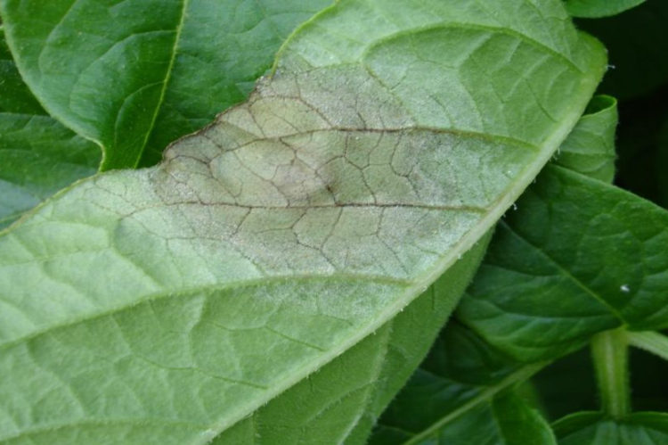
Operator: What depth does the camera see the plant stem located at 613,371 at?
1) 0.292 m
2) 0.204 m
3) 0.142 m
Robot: 2
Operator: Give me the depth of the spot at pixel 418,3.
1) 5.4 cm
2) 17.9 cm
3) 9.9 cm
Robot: 2
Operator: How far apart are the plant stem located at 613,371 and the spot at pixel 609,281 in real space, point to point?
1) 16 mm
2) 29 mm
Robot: 1
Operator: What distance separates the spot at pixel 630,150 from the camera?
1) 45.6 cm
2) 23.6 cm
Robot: 2
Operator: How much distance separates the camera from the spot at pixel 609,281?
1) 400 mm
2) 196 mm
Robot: 2
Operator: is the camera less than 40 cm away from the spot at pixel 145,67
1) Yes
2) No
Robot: 1
